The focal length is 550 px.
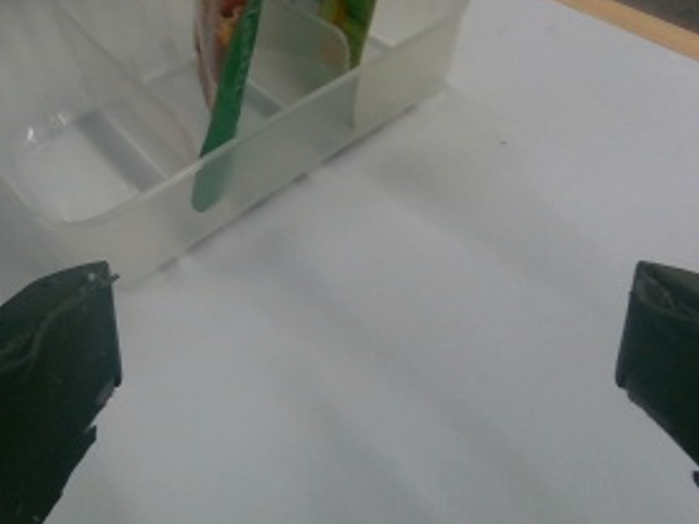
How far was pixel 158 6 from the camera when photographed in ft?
0.964

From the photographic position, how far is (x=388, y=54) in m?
0.240

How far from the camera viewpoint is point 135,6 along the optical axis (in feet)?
0.936

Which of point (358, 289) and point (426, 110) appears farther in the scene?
point (426, 110)

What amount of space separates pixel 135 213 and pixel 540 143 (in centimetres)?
19.5

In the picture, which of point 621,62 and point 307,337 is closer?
point 307,337

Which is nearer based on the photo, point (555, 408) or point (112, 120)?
point (555, 408)

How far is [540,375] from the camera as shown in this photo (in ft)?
0.670

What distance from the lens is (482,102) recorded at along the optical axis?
0.296 m

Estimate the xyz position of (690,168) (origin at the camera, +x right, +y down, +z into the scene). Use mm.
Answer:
(159, -44, 265)

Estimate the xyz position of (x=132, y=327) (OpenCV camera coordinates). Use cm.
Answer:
(-8.7, 2.6, 21.7)

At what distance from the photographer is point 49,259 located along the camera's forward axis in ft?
0.782

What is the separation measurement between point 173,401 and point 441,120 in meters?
0.190

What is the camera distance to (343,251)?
0.238 metres

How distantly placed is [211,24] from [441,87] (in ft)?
0.467

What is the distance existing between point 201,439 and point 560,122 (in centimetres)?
22.8

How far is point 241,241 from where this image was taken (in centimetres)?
24.1

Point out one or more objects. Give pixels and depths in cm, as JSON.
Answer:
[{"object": "bin", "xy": [127, 218], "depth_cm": 19.3}]
